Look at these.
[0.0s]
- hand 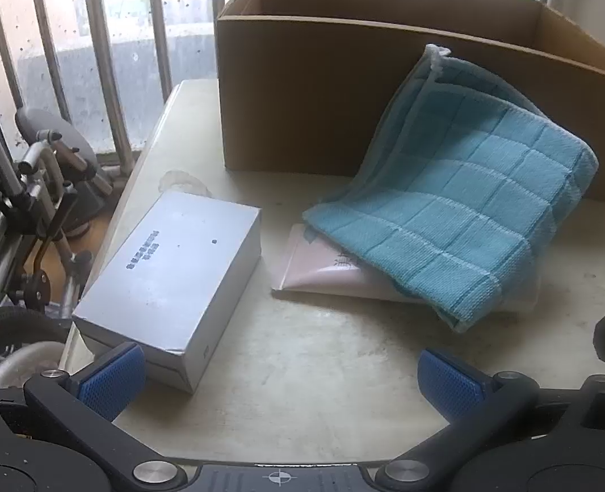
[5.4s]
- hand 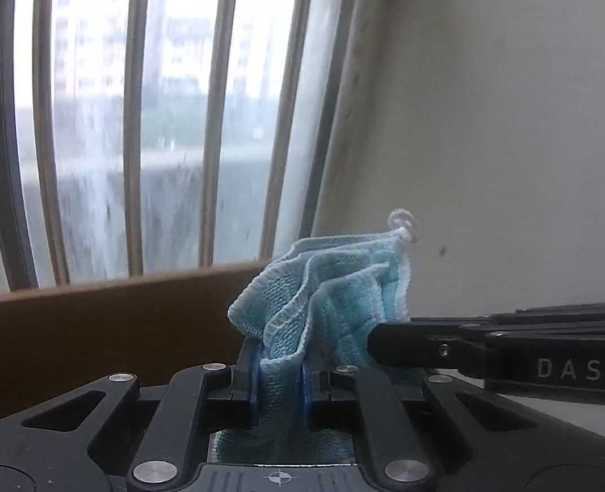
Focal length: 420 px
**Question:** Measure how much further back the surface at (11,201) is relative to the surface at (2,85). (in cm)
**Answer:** Around 8.0cm.

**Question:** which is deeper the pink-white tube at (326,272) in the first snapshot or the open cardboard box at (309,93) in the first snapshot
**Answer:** The open cardboard box.

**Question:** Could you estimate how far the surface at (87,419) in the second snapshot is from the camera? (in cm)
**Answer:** Around 7.0cm.

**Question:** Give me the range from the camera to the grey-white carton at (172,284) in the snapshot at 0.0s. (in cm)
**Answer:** Around 18.2cm.

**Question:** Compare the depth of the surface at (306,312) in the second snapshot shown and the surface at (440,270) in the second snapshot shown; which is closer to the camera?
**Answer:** The surface at (306,312) in the second snapshot shown.

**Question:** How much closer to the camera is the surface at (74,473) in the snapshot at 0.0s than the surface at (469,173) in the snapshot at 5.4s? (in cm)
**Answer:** 59.2cm.

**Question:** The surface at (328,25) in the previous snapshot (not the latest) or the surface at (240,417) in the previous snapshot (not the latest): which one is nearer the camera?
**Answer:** The surface at (240,417) in the previous snapshot (not the latest).

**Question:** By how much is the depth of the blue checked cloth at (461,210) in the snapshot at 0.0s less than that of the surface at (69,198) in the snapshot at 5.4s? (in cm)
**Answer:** 31.1cm.

